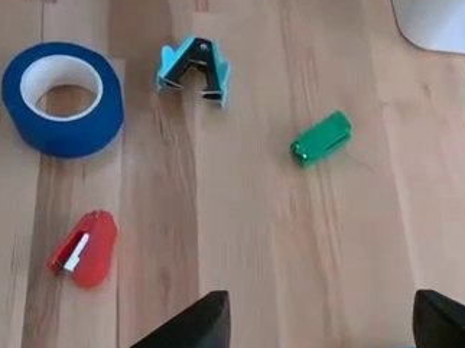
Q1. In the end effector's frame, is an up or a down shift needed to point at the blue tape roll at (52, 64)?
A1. up

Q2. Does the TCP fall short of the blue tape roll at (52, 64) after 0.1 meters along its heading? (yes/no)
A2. yes

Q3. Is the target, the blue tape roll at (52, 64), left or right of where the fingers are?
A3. left

